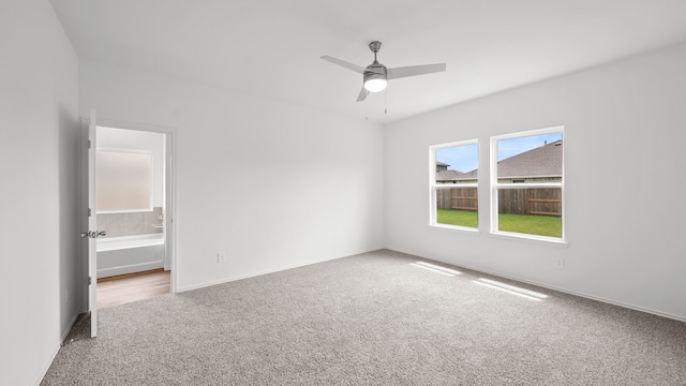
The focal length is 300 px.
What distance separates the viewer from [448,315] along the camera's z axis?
298 cm

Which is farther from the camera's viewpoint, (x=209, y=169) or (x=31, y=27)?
(x=209, y=169)

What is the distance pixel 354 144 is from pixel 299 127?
1196mm

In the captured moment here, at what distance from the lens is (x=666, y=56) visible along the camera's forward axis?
2885 mm

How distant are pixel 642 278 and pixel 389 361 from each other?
2.87m

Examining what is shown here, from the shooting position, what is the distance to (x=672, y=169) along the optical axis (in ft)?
9.43

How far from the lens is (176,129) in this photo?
3654 mm

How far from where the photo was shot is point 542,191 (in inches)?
159

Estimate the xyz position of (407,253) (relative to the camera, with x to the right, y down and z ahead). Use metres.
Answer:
(1.22, 1.14, 5.62)

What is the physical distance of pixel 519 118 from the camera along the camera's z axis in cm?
400

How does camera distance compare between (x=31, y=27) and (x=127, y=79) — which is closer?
(x=31, y=27)

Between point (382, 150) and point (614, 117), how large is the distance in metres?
3.53

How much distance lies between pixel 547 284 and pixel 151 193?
6.56 m

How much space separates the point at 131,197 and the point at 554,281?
6858mm

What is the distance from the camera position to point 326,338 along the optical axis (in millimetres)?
2545

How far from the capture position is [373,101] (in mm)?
4520

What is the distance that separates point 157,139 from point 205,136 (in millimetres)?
2540

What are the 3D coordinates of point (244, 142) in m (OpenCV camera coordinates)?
(-1.38, -0.72, 4.21)

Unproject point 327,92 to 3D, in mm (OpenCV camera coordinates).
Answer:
(-216, -1392, 4164)

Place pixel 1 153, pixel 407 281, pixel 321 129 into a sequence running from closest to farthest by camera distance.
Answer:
pixel 1 153, pixel 407 281, pixel 321 129

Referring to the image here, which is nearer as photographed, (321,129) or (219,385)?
(219,385)

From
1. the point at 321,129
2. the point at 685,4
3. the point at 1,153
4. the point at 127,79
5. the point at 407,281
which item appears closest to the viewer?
the point at 1,153

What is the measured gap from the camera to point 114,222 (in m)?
5.27
